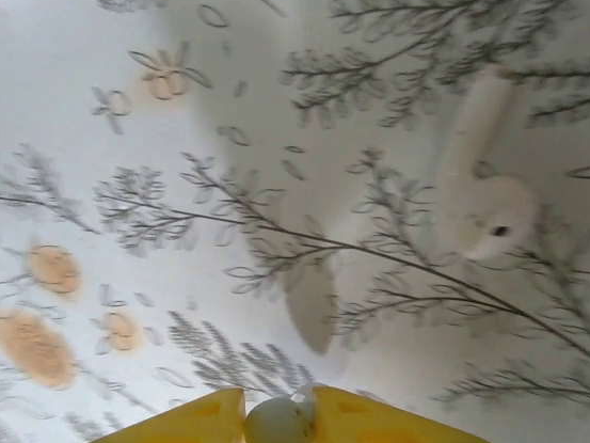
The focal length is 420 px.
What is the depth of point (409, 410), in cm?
10.4
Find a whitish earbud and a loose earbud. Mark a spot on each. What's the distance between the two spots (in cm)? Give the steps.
Whitish earbud: at (278, 432), depth ≈ 8.6 cm
Loose earbud: at (479, 196), depth ≈ 7.3 cm
Gap in the image plane ≈ 5.9 cm
Depth gap = 8.6 − 7.3 = 1.3 cm
Distance = √(gap in the image plane² + depth gap²) = √(5.9² + 1.3²) = 6.0 cm
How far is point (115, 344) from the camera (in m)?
0.129
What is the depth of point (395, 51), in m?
0.075
